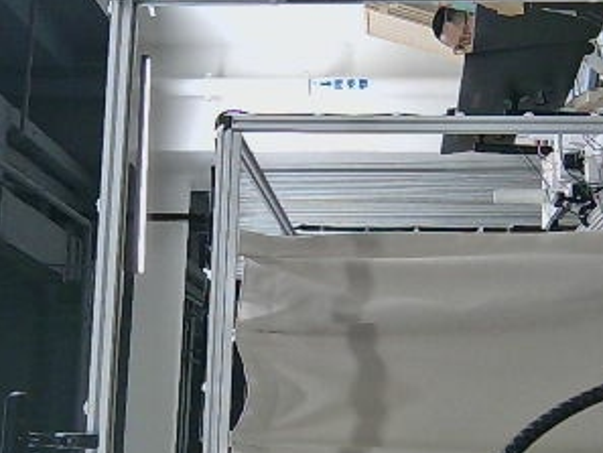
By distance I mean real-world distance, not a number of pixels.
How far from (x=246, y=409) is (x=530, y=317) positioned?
0.59 metres

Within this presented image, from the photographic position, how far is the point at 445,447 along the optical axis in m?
1.81

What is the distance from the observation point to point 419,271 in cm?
188.3

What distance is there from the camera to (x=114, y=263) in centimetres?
131.1

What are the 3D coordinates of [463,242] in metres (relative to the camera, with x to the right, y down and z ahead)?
(0.325, 0.033, 1.881)

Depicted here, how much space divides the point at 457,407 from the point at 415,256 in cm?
31.2

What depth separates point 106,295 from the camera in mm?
1305

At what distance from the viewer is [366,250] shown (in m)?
1.90

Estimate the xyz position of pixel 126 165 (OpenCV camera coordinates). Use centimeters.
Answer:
(-24.7, -8.5, 134.4)

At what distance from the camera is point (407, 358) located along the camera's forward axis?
73.01 inches

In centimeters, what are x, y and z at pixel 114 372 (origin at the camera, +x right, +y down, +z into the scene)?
(-26.1, 20.4, 130.1)

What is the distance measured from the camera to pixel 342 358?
6.134 ft

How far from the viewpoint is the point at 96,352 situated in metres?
1.29

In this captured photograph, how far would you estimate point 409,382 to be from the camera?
72.64 inches

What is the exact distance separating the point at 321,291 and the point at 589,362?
545mm
